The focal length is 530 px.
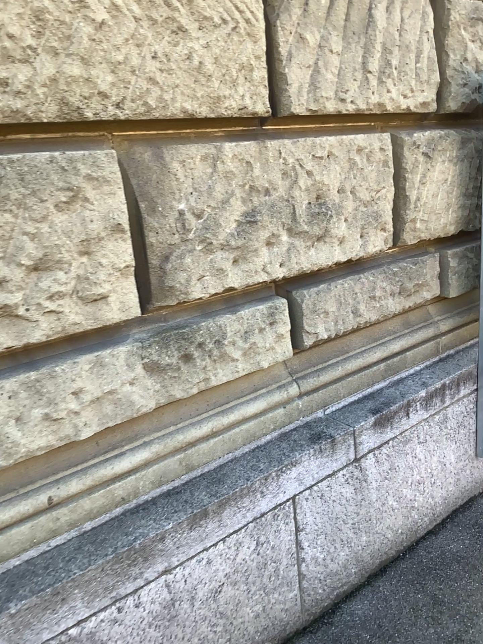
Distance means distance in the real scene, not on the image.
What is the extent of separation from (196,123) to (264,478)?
1.10 meters

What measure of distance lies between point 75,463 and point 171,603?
0.49 m

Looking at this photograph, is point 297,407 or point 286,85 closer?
point 286,85

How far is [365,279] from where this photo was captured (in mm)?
2029

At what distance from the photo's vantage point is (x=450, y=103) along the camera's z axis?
86.2 inches

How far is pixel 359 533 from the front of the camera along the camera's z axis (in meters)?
2.03

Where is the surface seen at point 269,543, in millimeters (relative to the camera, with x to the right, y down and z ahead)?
(93, 738, 1724)

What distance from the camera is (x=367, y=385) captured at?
7.04ft

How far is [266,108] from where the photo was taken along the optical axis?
162cm

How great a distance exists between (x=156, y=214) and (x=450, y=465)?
5.79ft

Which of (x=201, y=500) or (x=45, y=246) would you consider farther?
(x=201, y=500)

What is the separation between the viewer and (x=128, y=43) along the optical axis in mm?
1324

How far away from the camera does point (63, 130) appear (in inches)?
51.9

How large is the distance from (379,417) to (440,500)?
0.68 m

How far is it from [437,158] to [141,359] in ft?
4.97

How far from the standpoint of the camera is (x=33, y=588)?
4.12ft

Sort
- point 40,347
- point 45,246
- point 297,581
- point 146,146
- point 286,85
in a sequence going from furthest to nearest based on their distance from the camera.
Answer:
1. point 297,581
2. point 286,85
3. point 146,146
4. point 40,347
5. point 45,246

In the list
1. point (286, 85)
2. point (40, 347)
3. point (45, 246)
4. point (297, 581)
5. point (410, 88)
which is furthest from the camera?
point (410, 88)

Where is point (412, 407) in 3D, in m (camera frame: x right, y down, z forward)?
(0.69, 0.37, 2.12)

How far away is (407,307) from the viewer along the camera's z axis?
2.26m

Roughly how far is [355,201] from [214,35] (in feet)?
2.50

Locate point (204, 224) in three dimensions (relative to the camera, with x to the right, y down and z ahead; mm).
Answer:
(-106, -264, 1549)

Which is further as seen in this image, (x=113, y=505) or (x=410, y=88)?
(x=410, y=88)
